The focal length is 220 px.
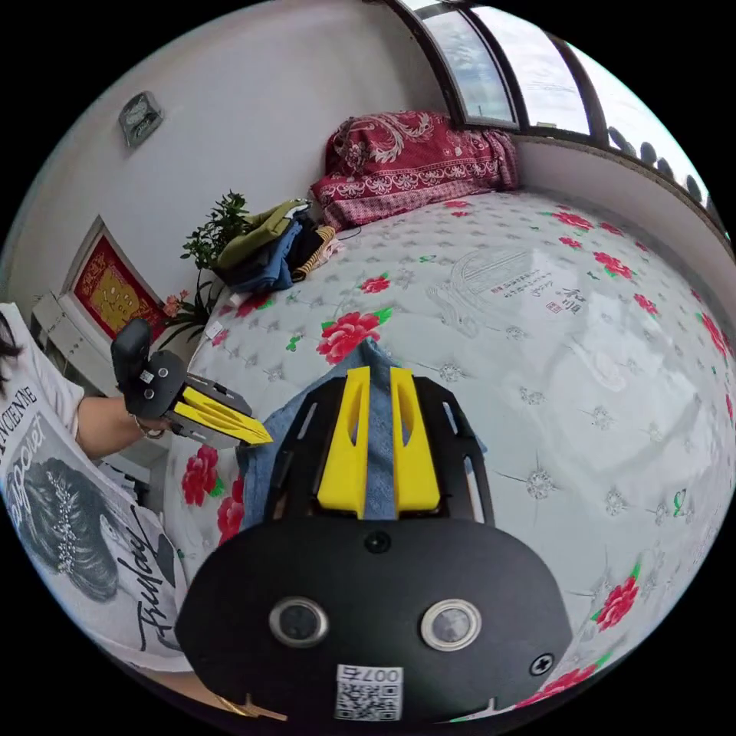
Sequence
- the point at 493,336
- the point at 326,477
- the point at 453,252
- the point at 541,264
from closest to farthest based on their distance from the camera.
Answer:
the point at 326,477 → the point at 493,336 → the point at 541,264 → the point at 453,252

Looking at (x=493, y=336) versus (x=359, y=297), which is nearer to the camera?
(x=493, y=336)

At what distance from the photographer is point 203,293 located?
1.08m

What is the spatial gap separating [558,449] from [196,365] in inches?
34.41

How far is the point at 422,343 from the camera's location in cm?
33.5

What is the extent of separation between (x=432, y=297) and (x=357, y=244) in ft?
1.57

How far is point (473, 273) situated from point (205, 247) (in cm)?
103.2

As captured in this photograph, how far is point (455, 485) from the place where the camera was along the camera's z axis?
0.06m

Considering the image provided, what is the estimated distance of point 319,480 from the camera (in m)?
0.07

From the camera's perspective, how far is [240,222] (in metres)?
0.68

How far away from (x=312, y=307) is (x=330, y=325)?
0.11 metres

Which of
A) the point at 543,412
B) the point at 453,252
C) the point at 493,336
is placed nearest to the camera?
the point at 543,412

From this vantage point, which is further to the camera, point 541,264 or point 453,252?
point 453,252

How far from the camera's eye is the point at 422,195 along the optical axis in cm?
80.2

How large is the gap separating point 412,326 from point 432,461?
1.047ft

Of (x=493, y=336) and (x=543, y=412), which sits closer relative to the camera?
(x=543, y=412)

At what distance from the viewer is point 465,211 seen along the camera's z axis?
2.215 ft

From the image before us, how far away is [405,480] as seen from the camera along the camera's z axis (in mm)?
65

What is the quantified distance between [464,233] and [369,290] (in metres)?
0.39

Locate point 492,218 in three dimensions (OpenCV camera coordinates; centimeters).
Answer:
(44.4, -57.6, 58.2)

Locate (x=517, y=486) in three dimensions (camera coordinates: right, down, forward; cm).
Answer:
(15.6, 11.6, 17.9)

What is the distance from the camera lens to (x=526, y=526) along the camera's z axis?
0.15 meters

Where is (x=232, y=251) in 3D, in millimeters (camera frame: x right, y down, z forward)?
(-449, -407, 550)
